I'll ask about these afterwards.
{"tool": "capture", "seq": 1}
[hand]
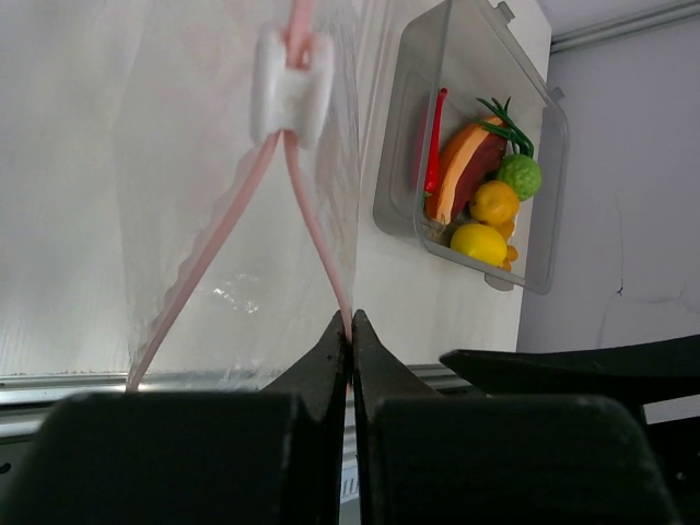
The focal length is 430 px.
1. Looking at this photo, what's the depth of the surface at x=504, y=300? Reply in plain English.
Its depth is about 31.1 inches.
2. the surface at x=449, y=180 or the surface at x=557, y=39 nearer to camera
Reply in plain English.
The surface at x=449, y=180 is closer to the camera.
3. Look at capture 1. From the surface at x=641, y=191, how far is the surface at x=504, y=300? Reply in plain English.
Estimated: 13.2 inches.
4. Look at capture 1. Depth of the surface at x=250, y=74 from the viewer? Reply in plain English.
I'd estimate 14.6 inches.
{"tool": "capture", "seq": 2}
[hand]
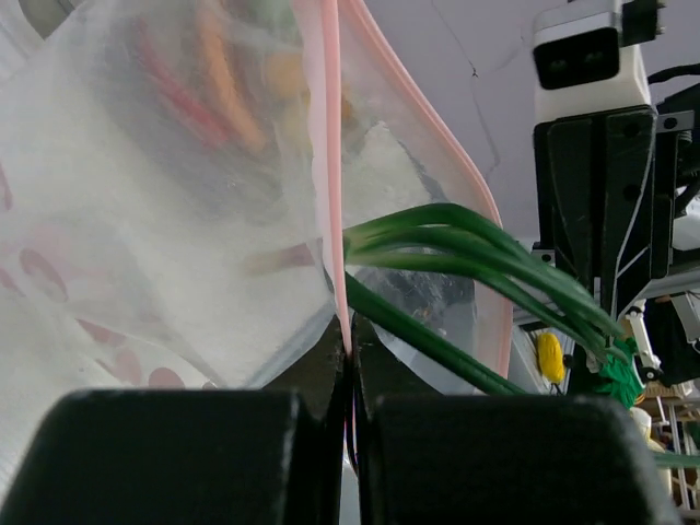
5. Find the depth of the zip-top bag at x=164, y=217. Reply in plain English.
Estimated at 15.9 inches.
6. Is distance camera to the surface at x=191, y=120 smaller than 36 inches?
Yes
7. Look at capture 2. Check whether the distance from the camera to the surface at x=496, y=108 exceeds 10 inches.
Yes
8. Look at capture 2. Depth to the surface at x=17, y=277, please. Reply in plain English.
12.5 inches, roughly.
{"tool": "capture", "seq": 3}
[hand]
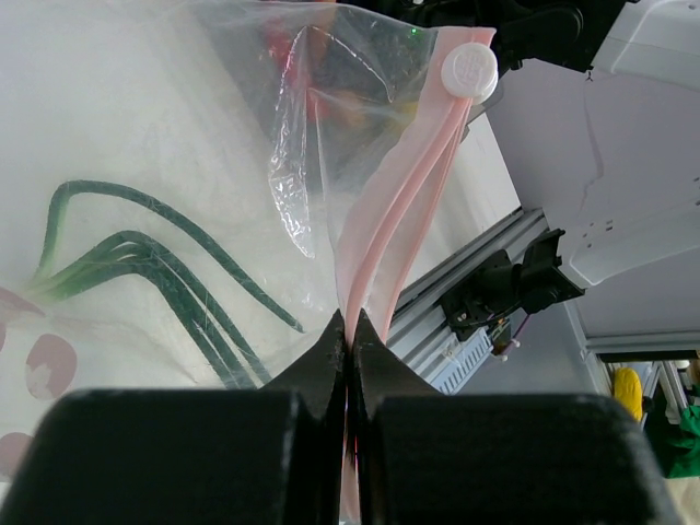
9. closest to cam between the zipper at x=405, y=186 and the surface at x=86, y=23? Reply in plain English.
The zipper at x=405, y=186, I think.
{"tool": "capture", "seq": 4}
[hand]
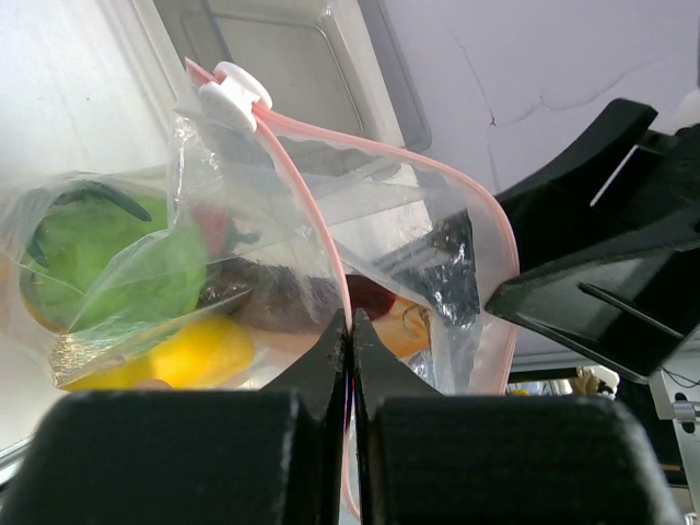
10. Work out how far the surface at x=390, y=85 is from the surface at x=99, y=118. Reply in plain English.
Roughly 24.5 inches.
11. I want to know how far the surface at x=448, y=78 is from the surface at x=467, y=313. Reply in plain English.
Somewhere around 29.6 inches.
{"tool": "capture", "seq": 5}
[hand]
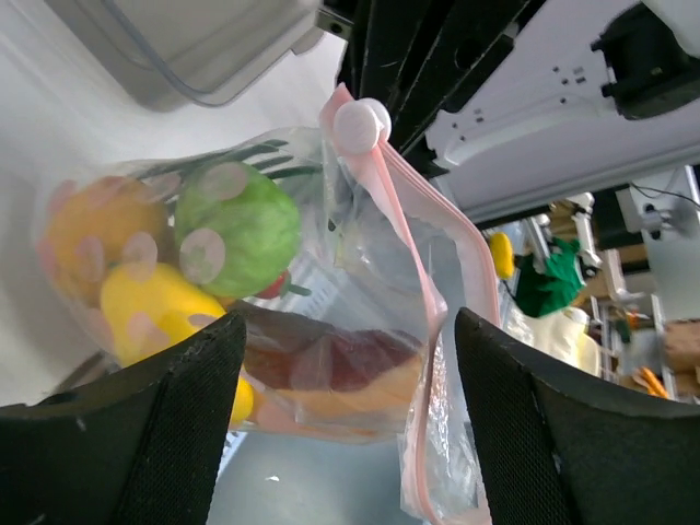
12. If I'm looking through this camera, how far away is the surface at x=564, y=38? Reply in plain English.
The surface at x=564, y=38 sits about 25.5 inches away.
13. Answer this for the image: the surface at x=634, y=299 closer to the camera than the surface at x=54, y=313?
No
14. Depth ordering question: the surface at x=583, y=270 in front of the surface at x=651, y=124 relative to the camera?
No
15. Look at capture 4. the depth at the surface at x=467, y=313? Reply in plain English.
Close to 7.6 inches.
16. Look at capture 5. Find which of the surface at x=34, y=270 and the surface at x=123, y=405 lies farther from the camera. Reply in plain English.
The surface at x=34, y=270, it's more distant.
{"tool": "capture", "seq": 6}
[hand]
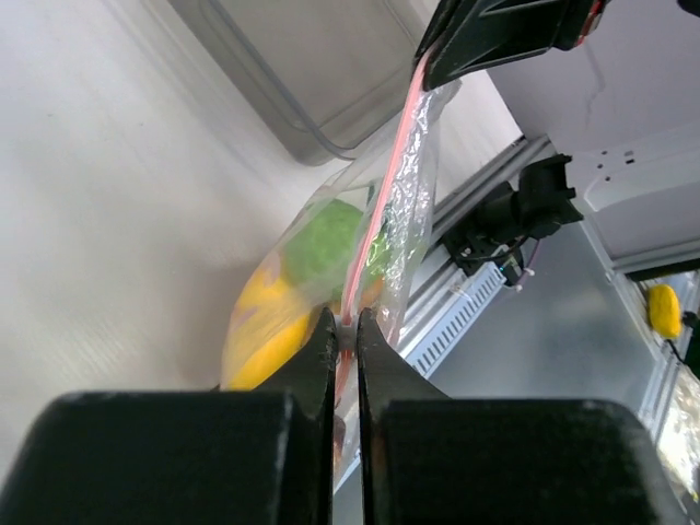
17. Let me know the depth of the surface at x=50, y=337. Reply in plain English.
12.8 inches, roughly.
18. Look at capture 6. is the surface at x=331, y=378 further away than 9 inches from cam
No
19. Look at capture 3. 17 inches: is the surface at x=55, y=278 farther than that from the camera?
No
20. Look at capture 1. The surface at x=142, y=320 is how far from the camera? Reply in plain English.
It's about 12.5 inches away.
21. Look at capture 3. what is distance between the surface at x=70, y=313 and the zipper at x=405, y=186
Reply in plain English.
roughly 11.0 inches
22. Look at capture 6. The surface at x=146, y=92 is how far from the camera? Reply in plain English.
It's roughly 15.9 inches from the lens.
